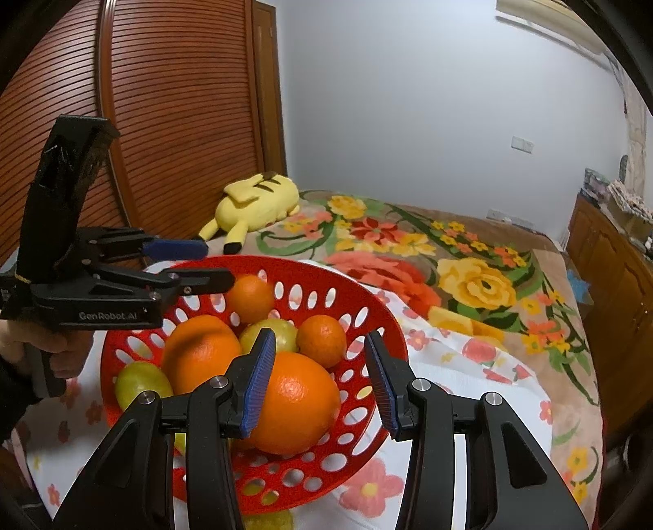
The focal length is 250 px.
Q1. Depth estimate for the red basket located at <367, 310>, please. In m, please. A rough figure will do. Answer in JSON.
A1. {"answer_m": 0.20}

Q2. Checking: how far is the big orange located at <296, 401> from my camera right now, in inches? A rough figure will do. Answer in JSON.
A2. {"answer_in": 5}

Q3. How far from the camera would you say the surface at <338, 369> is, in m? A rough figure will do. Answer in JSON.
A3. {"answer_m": 0.21}

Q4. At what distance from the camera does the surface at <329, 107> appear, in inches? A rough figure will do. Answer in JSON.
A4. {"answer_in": 66}

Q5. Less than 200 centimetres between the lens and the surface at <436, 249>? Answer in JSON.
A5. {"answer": true}

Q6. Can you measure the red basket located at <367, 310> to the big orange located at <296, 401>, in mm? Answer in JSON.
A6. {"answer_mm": 99}

